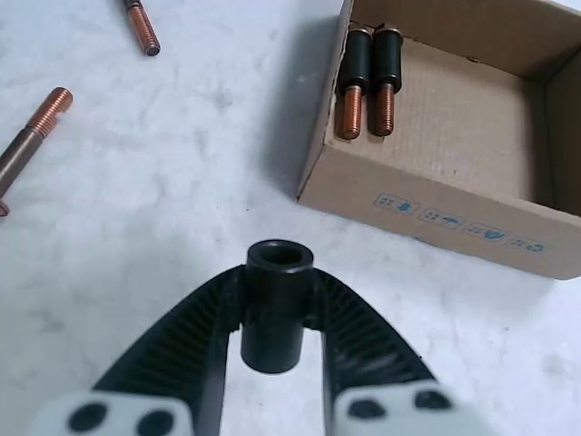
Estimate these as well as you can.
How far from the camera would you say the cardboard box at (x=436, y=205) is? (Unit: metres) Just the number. 0.18
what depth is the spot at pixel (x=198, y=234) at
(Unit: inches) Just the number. 7
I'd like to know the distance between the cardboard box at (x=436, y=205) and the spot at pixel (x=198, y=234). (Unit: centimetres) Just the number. 11
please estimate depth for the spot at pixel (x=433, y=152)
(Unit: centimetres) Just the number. 24
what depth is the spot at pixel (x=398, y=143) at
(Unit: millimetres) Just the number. 234
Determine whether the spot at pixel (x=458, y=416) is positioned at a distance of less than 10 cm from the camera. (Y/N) Y.
